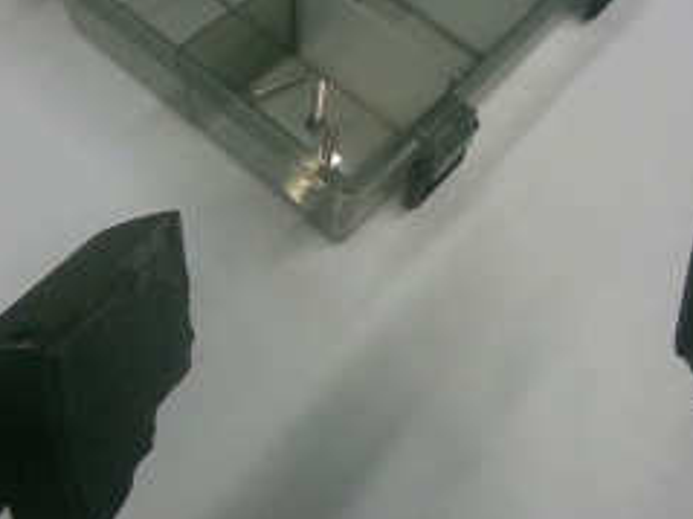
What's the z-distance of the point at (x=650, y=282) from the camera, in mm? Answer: 203 mm.
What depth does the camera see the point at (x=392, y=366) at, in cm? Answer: 18.5 cm.
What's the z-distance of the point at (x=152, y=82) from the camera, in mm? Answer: 208 mm.
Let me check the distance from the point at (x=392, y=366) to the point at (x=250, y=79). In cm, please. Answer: 10.9 cm.
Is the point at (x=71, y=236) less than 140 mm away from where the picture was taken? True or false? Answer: False.
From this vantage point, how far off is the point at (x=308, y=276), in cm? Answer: 19.4 cm.
